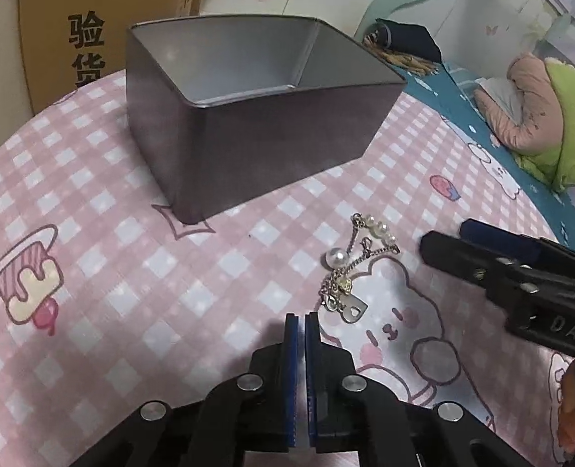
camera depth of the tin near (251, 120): 11.1 centimetres
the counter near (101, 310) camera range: 11.2 centimetres
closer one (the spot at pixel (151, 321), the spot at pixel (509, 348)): The spot at pixel (151, 321)
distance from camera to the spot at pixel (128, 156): 16.0 centimetres
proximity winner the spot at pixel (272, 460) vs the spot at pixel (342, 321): The spot at pixel (272, 460)
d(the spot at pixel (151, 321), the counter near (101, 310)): 2.3 centimetres
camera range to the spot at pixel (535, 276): 9.6 centimetres
